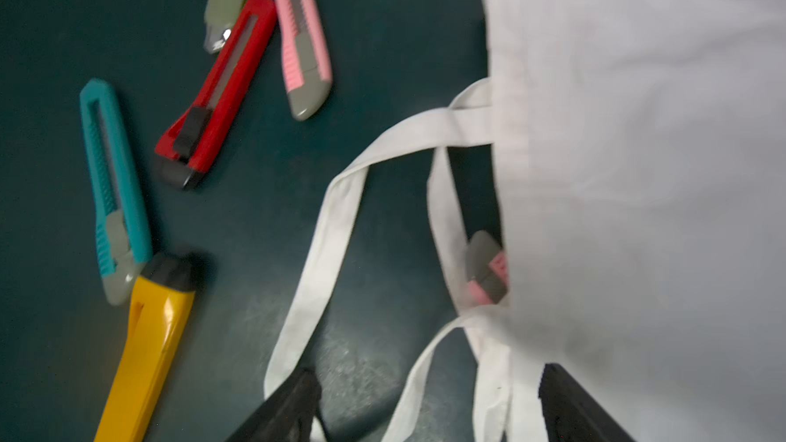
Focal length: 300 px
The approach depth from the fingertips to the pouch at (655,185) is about 4.3 in.
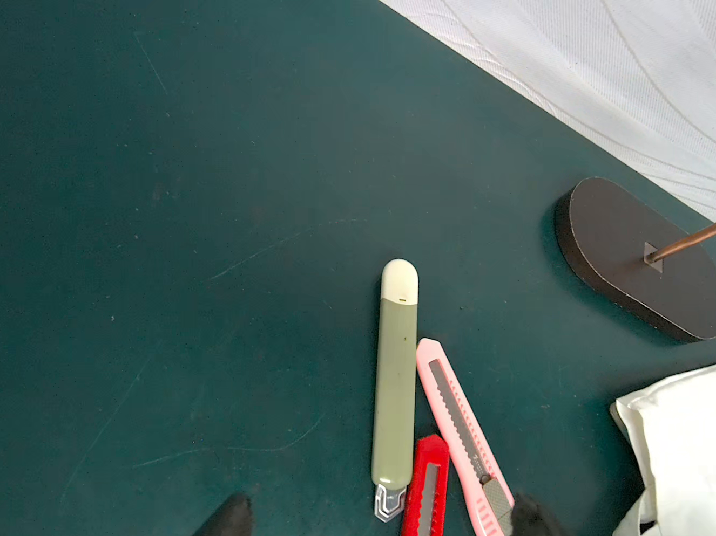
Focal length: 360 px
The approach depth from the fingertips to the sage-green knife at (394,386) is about 5.3 in.
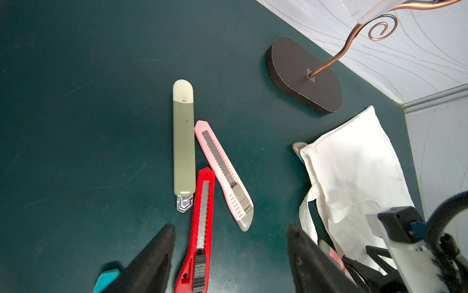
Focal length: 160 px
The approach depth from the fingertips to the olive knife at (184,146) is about 5.0 in.
